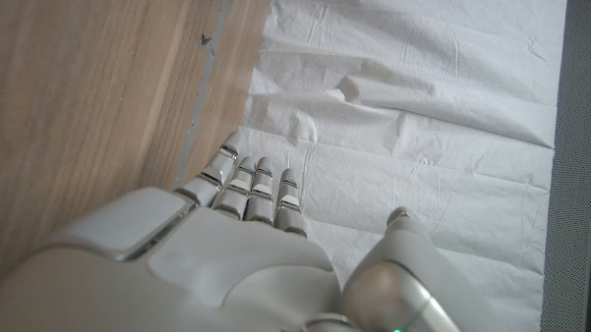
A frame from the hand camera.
From where the picture was taken, the surface at x=413, y=94 is about 57.0 cm away.
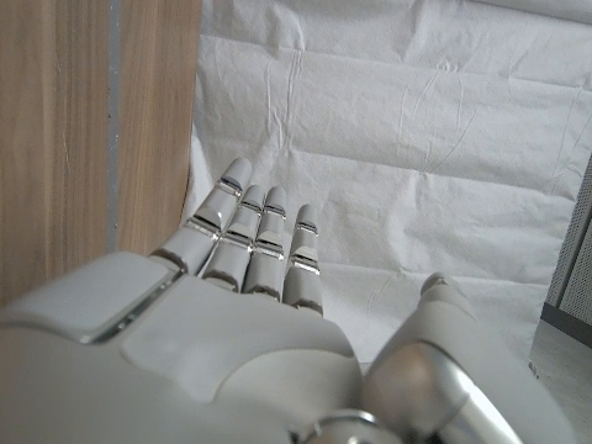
From where the picture was taken, the surface at x=207, y=16 is about 55.7 cm away.
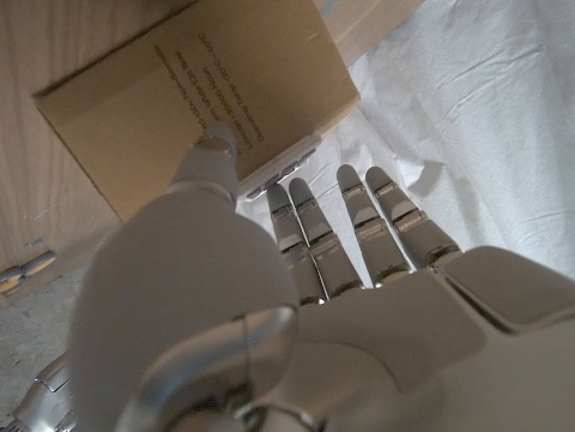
From where the picture was taken, the surface at x=1, y=87 is about 13.5 cm away.
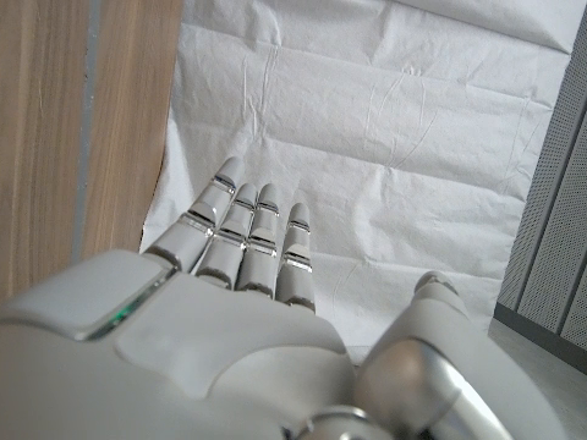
From where the picture was taken, the surface at x=519, y=319 is about 133.9 cm away.
